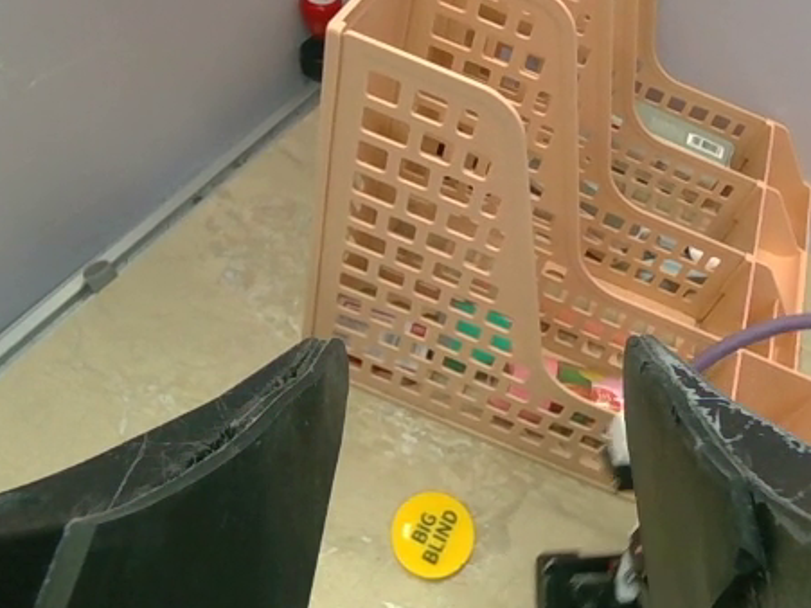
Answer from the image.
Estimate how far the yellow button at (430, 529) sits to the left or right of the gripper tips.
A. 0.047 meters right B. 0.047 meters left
B
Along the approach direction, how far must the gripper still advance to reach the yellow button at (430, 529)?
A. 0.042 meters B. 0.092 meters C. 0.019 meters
B
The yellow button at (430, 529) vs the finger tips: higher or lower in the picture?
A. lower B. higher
A
